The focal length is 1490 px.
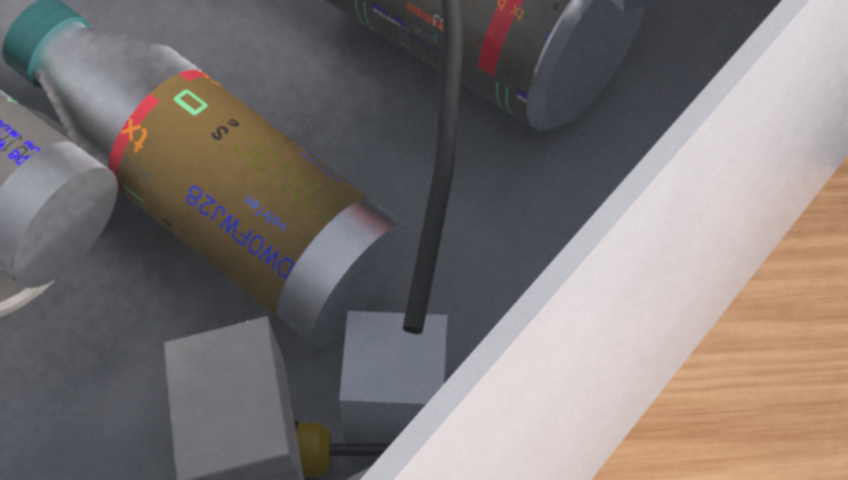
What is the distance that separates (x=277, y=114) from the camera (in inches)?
22.43

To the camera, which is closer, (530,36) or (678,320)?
(678,320)

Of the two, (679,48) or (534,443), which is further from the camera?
(679,48)

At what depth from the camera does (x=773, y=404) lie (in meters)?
0.504

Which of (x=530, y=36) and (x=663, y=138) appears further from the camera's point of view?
(x=530, y=36)

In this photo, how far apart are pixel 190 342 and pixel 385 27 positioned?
15.0 centimetres

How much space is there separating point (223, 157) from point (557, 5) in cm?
12.4

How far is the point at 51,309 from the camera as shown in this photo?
52.3 centimetres

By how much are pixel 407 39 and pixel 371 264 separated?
0.101 meters

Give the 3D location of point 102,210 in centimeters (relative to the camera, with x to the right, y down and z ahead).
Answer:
(-10.7, -1.0, 49.6)

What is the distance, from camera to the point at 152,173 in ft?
1.616

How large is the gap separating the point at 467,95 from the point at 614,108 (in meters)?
0.057

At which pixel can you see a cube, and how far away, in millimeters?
(388, 374), 472 millimeters

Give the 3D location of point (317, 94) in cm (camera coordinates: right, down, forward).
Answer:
(-4.1, -5.6, 57.5)

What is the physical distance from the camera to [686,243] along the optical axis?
41.3cm

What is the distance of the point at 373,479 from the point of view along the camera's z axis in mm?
307

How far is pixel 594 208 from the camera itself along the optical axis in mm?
545

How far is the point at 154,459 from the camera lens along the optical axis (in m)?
0.492
